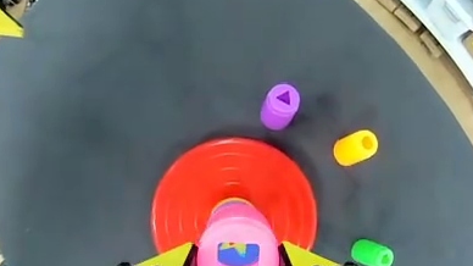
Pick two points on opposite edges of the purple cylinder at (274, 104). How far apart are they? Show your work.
True size ≈ 3.2 cm
Endpoints: (264, 98), (294, 115)
Size in the image = sqrt((294 - 264)^2 + (115 - 98)^2) = 34 px
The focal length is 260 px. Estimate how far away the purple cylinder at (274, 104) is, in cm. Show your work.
Distance = focal length * true size / size in the image = 260 * 3.2 / 34 = 24.5 cm
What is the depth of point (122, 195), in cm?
26.3
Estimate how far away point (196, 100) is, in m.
0.286
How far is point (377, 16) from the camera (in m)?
1.180
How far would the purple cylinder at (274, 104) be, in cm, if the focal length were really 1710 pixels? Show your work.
Distance = focal length * true size / size in the image = 1710 * 3.2 / 34 = 160.9 cm
